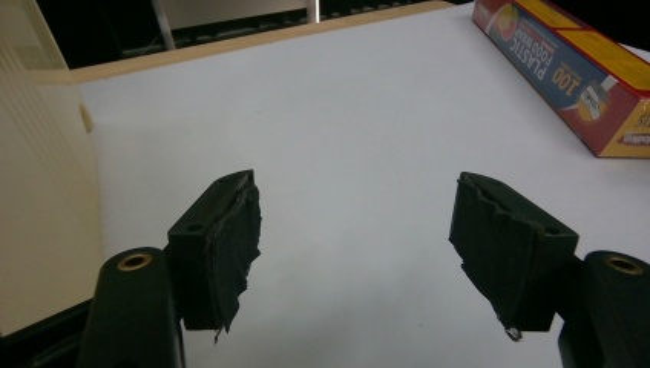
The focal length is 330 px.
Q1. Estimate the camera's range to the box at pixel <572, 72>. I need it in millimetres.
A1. Somewhere near 298 mm.

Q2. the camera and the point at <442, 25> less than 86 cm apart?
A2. yes

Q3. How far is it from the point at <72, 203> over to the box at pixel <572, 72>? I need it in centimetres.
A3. Roughly 39.7 cm in a straight line.

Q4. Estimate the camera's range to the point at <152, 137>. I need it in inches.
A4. The camera is 11.5 in from the point at <152, 137>.

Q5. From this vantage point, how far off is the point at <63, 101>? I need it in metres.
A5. Roughly 0.225 m from the viewpoint.

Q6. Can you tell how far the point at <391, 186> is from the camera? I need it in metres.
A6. It's about 0.246 m away.

